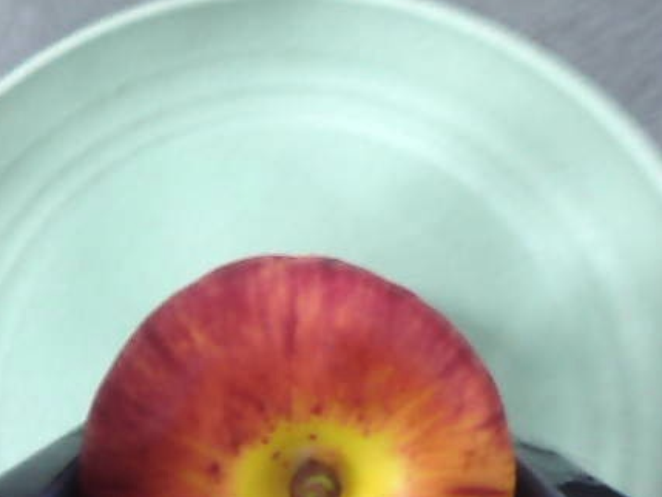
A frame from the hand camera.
Give a pixel on the green plate, and its distance along the optical axis in meters. [255, 159], 0.19 m
Tell me how far into the scene the spot at [82, 456] sits, measured from the camera. A rough figure will do. 0.10 m
Tell me the distance from the camera to the apple at [303, 465]. A rough figure will do. 0.09 m
